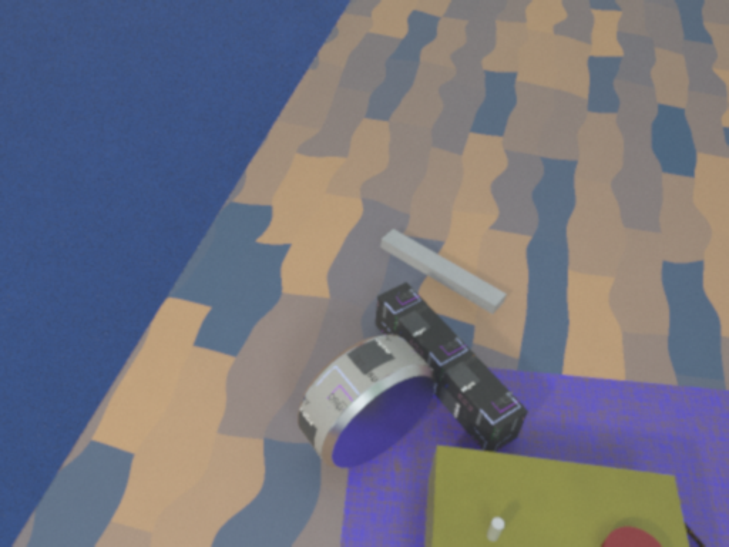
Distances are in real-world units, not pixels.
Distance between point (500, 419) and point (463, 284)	139 mm
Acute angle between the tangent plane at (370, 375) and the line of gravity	82 degrees
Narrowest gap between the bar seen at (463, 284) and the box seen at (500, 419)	45 mm
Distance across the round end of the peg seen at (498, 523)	6 mm
